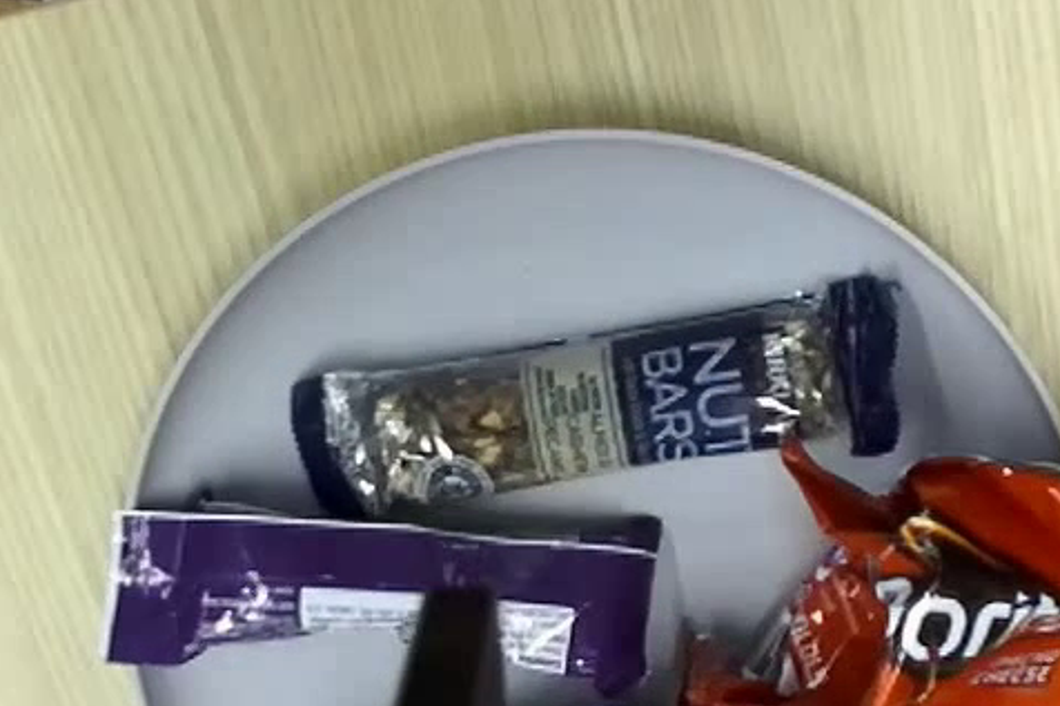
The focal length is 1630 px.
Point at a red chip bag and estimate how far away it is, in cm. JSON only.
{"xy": [914, 700], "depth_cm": 37.6}
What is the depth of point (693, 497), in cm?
44.2
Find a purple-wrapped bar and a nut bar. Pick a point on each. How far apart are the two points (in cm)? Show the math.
Purple-wrapped bar: at (230, 577), depth ≈ 42.6 cm
Nut bar: at (724, 381), depth ≈ 41.5 cm
Gap across the image ≈ 13.8 cm
Depth gap = 42.6 − 41.5 = 1.1 cm
Total distance = √(gap across the image² + depth gap²) = √(13.8² + 1.1²) = 13.8 cm
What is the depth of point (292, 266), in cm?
42.7
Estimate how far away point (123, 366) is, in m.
0.446
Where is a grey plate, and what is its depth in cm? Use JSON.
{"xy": [537, 237], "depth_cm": 42.6}
